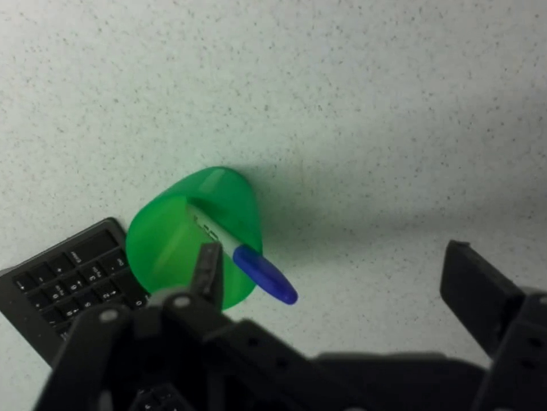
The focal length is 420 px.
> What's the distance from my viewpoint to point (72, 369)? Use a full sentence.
Point (72, 369) appears at a camera distance of 0.09 metres.
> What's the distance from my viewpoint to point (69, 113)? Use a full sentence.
Point (69, 113) appears at a camera distance of 0.29 metres.
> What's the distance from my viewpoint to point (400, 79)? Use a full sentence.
Point (400, 79) appears at a camera distance of 0.26 metres.
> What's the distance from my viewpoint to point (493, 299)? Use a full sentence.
Point (493, 299) appears at a camera distance of 0.13 metres.
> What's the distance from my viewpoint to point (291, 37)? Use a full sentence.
Point (291, 37) appears at a camera distance of 0.26 metres.
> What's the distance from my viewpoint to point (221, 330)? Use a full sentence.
Point (221, 330) appears at a camera distance of 0.10 metres.
